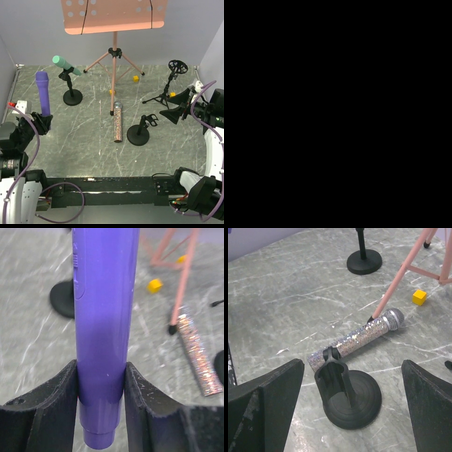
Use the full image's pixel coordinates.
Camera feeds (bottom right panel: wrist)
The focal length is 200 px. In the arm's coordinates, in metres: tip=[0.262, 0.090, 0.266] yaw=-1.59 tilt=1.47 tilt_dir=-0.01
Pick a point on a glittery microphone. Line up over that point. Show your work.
Glittery microphone: pixel (358, 340)
Spot straight below the gripper: (374, 430)
Offset right in the picture: about -0.025 m
Offset up in the picture: about 0.175 m
Picture right, in the arm's axes = (cos(yaw), sin(yaw)) = (cos(-1.59), sin(-1.59)) = (-0.019, -1.000)
Picture up, in the arm's axes = (-sin(yaw), cos(yaw)) = (1.000, -0.019)
Move = offset right * picture right + offset up * picture up = -0.025 * (-0.019, -1.000) + 0.175 * (1.000, -0.019) = (0.175, 0.022) m
New position = tip + move = (0.262, 0.090) + (0.175, 0.022) = (0.437, 0.112) m
Length of the move = sqrt(0.175^2 + 0.022^2) = 0.176 m
Already lined up (within 0.02 m)? 0.176 >= 0.02, so no
